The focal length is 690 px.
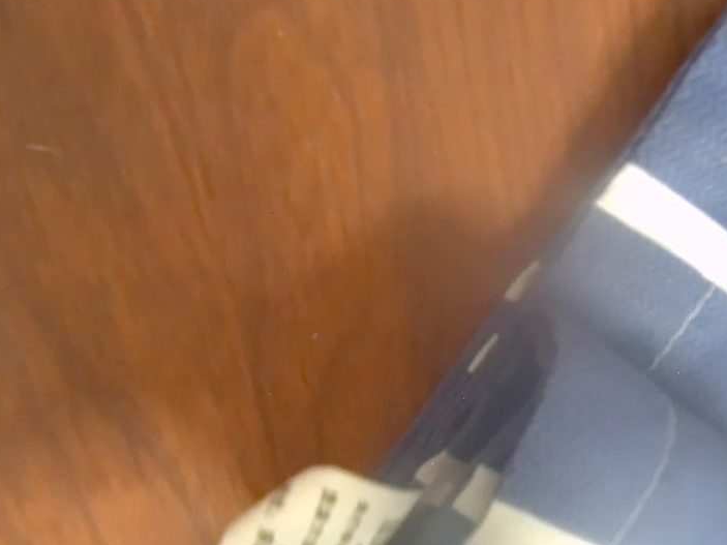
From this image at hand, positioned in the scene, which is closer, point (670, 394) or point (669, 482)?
point (669, 482)

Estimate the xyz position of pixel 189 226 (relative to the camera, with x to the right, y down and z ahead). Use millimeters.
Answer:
(-28, -6, 120)

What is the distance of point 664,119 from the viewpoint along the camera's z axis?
120 millimetres

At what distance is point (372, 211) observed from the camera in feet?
0.401

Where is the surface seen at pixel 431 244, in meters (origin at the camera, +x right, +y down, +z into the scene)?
(0.013, -0.004, 0.125)

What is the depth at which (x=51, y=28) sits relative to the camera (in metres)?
0.113

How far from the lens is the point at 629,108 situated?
0.123 metres

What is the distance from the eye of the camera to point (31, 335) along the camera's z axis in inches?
4.76

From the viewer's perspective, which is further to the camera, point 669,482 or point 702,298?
point 702,298

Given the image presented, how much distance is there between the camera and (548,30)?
0.120 m

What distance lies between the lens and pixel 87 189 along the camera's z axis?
0.385ft

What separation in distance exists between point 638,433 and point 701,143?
0.164 ft

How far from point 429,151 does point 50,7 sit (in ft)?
0.200

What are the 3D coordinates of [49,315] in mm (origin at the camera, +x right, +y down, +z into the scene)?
(-52, 8, 120)

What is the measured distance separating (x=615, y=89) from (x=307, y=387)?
74 millimetres

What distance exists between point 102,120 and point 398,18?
0.161 feet

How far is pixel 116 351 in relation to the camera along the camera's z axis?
0.123 meters

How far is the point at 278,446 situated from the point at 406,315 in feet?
0.109

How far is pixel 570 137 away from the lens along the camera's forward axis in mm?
123

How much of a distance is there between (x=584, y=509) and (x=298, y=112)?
0.246 feet
